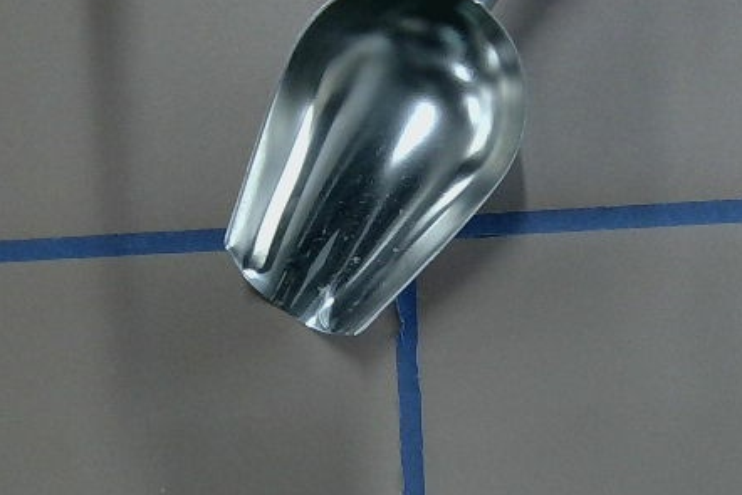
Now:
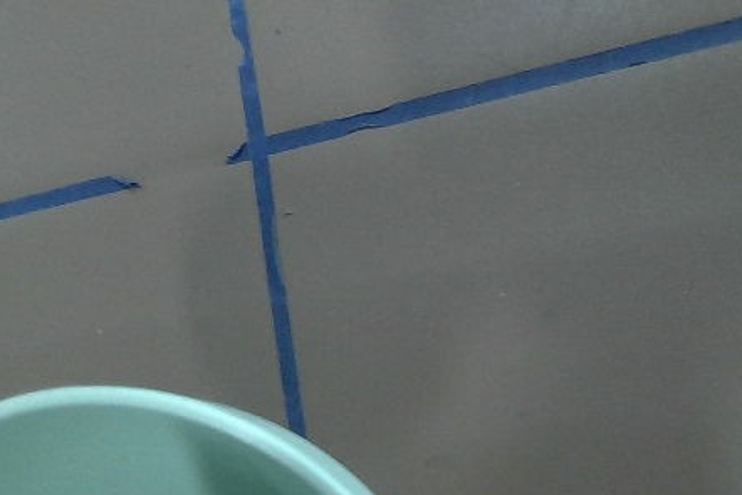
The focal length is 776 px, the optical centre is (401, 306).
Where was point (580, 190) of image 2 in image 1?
out of view
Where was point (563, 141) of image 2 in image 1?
out of view
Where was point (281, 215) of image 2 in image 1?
out of view
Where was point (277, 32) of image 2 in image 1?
out of view
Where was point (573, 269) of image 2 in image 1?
out of view
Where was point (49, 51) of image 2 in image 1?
out of view
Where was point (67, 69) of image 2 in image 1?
out of view
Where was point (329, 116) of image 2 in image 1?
out of view
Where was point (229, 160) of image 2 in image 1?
out of view
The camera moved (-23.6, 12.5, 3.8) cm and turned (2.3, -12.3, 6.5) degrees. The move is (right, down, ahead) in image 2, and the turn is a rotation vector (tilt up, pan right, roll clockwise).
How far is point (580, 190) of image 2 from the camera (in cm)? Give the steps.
In image 1: out of view, so can't triangulate
Depth: about 35.9 cm
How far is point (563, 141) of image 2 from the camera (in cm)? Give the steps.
In image 1: out of view, so can't triangulate
Depth: about 36.2 cm
